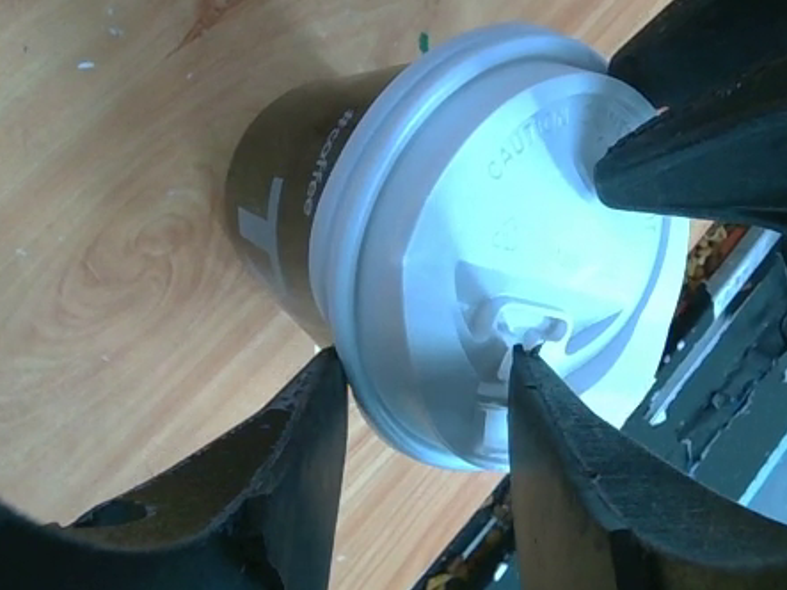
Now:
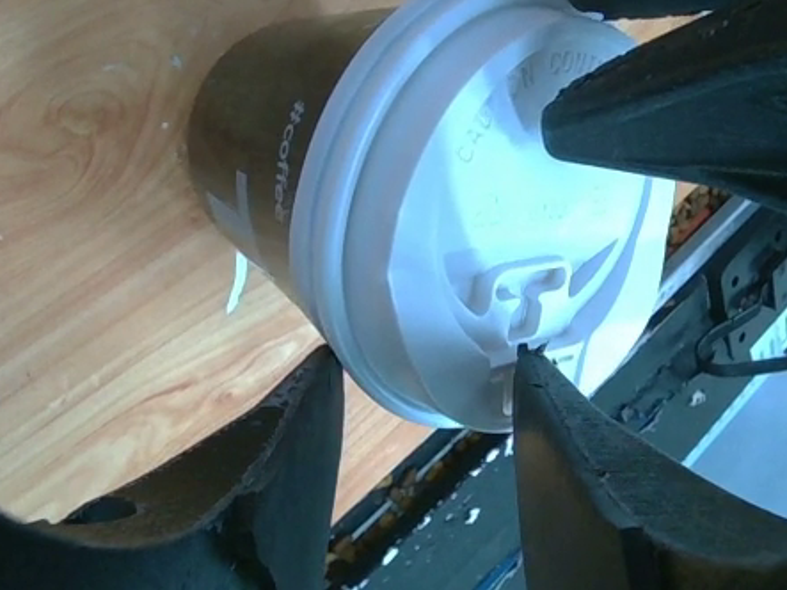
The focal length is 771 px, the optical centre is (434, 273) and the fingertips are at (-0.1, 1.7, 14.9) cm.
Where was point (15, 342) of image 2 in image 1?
[132, 444]
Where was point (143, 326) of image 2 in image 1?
[238, 410]
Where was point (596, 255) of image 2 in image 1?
[603, 319]
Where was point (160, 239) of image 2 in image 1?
[243, 331]
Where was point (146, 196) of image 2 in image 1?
[225, 295]
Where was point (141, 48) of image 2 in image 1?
[197, 170]
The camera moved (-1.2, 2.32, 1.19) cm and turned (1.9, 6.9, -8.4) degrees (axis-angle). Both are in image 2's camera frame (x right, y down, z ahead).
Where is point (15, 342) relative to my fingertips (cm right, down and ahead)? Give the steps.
Same point in image 1: (132, 444)
Lens distortion: small
Corrected for the turn = (132, 444) rotated by (-1.9, -6.9, 8.4) degrees = (-9, 426)
Parallax in y = 426 - 342 = 84 px
Pixels from centre = 426 - 273 = 153 px
Depth = (focal length * move down - pixels from centre * move ahead) / parallax = (771 * 2.32 - 153 * 1.19) / 84 = (1788.72 - 182.07) / 84 = 1606.65 / 84 = 19.1 cm
Right of the camera ~ -10.5 cm
Down from the camera ~ 1.7 cm
Offset = (right, down, depth) - fingertips = (-10.5, 1.7, 19.1) - (-0.1, 1.7, 14.9) = (-10.4, 0.0, 4.2) cm
Between the fingers? no
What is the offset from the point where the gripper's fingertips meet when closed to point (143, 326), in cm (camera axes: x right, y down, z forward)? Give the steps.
Same point in image 1: (238, 410)
Lens distortion: small
Corrected for the turn = (238, 410) rotated by (-1.9, -6.9, 8.4) degrees = (113, 404)
Parallax in y = 404 - 326 = 78 px
Pixels from centre = 404 - 273 = 131 px
Depth = (focal length * move down - pixels from centre * move ahead) / parallax = (771 * 2.32 - 131 * 1.19) / 78 = (1788.72 - 155.89) / 78 = 1632.83 / 78 = 20.9 cm
Right of the camera = (x - centre x) * depth / focal length = (143 - 434) * 20.9 / 771 = -7.9 cm
Down from the camera = (y - centre y) * depth / focal length = (326 - 273) * 20.9 / 771 = 1.4 cm
Offset = (right, down, depth) - fingertips = (-7.9, 1.4, 20.9) - (-0.1, 1.7, 14.9) = (-7.8, -0.3, 6.0) cm
Between the fingers? no
